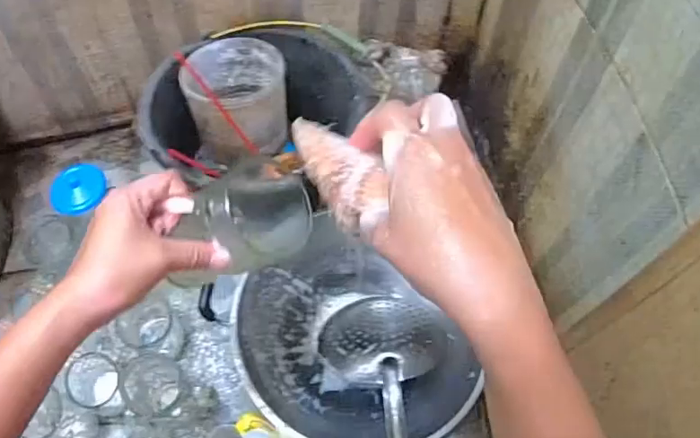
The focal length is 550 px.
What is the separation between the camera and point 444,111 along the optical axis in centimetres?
30.4

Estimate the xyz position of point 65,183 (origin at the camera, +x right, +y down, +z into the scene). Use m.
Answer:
(-0.383, -0.059, 0.685)

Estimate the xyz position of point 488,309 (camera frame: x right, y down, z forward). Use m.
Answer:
(0.065, 0.039, 0.248)

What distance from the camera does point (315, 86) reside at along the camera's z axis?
926 mm

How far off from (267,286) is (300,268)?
7.0 centimetres

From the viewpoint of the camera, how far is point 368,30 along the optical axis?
0.81 meters

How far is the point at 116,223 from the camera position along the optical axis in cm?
32.3

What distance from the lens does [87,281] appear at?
303mm

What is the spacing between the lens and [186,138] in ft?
2.76

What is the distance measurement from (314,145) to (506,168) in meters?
0.55

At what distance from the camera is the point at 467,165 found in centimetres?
27.5

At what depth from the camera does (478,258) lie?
0.830 ft

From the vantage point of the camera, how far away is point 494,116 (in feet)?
2.71

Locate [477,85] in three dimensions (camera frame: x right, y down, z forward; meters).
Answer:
(0.213, -0.218, 0.872)

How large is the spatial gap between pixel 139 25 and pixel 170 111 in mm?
156
